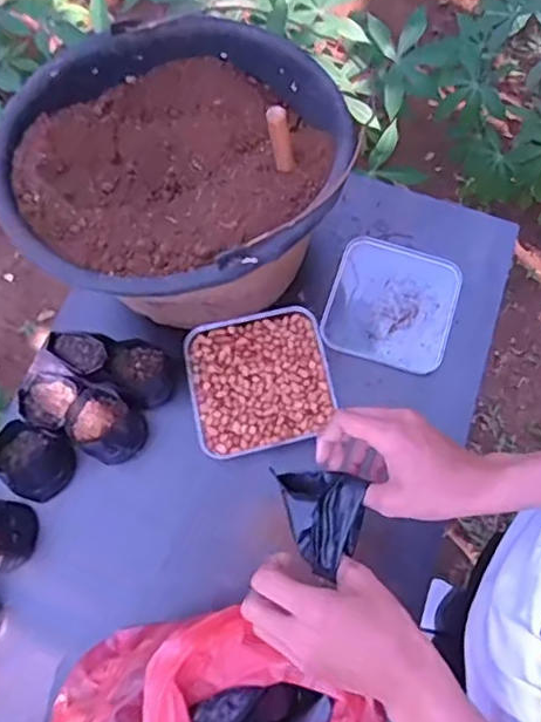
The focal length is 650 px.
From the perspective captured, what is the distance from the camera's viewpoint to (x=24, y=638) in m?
0.737

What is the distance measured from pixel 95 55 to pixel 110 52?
0.015 m

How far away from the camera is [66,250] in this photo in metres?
0.622

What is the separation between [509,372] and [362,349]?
2.778 ft

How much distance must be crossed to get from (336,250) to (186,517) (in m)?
0.358

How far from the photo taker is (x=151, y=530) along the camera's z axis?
74.3cm

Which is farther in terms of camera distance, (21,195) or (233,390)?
(233,390)

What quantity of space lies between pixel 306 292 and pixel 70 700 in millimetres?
465

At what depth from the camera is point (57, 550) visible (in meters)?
0.749

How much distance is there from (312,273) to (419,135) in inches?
40.60

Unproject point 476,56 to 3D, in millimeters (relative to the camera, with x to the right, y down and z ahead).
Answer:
(484, -716, 1403)

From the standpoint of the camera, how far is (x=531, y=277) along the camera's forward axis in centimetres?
153.1

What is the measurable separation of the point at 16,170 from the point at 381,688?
531 millimetres

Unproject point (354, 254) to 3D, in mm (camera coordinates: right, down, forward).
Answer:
(112, -138, 811)

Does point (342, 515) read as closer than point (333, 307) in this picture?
Yes

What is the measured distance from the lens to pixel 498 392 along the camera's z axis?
4.868 ft

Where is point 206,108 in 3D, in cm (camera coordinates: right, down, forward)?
(-6.1, -27.1, 69.1)

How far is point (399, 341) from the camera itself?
2.553 ft

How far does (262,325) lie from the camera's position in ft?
2.520

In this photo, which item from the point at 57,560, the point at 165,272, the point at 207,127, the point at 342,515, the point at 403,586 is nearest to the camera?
the point at 342,515

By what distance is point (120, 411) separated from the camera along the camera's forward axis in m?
0.731

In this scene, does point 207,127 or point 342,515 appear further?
point 207,127

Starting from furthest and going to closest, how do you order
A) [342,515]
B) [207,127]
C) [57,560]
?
[57,560]
[207,127]
[342,515]
